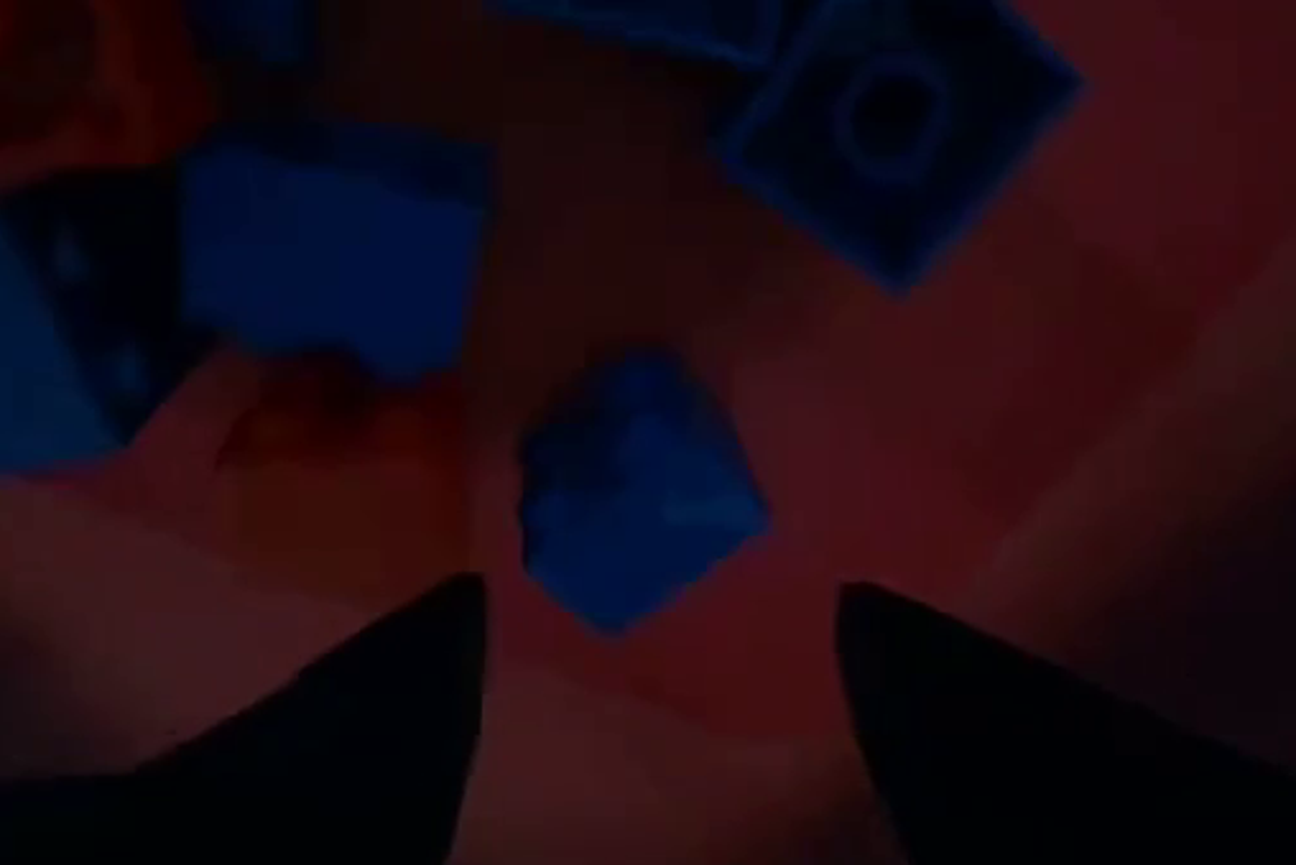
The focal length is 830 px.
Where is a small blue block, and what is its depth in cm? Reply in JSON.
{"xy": [338, 213], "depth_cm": 9.1}
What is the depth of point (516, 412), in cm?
13.9
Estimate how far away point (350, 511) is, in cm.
10.7
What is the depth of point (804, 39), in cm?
9.1
